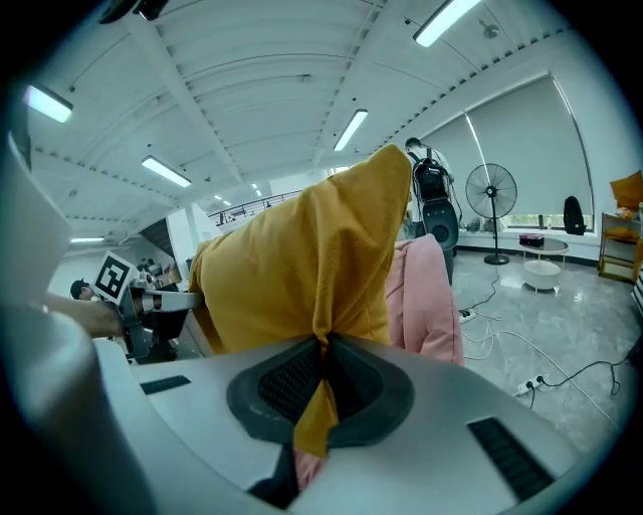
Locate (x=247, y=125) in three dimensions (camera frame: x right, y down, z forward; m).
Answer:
(-1.182, -2.079, 1.757)

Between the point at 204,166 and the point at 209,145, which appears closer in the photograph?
the point at 209,145

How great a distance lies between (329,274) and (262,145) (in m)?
3.411

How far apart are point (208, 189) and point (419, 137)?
5.122 metres

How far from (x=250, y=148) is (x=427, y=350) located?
11.687 feet

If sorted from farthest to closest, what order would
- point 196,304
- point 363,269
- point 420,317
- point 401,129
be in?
point 401,129 > point 420,317 > point 196,304 > point 363,269

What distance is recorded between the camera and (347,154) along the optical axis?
3742 mm

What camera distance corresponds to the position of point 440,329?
30.8 centimetres

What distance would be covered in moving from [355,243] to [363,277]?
24 millimetres

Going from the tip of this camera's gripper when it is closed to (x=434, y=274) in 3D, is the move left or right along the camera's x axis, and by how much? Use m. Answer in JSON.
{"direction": "right", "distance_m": 0.342}

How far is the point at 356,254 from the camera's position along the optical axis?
103 millimetres

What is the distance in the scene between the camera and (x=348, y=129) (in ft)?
6.837

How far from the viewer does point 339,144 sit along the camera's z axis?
2.553 m

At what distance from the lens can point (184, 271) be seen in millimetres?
3199

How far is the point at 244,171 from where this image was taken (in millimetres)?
3131

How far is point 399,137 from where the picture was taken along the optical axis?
2938 mm

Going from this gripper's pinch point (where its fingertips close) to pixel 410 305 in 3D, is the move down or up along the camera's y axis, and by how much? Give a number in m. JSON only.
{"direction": "down", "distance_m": 0.092}

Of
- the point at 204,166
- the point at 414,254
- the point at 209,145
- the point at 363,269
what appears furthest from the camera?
the point at 204,166

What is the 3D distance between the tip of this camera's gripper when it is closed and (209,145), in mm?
3223

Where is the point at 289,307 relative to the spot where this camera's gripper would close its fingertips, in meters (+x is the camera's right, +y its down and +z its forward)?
(-0.021, -0.013, 0.013)

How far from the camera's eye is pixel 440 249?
1.406 feet

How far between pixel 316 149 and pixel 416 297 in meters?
3.784

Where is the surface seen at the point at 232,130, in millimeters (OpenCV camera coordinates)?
(-1427, -2013, 1734)

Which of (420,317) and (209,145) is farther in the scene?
(209,145)

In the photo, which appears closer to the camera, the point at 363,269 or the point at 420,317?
the point at 363,269

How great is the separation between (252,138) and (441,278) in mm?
3214

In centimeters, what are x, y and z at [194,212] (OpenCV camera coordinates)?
(-334.2, -118.3, 312.9)
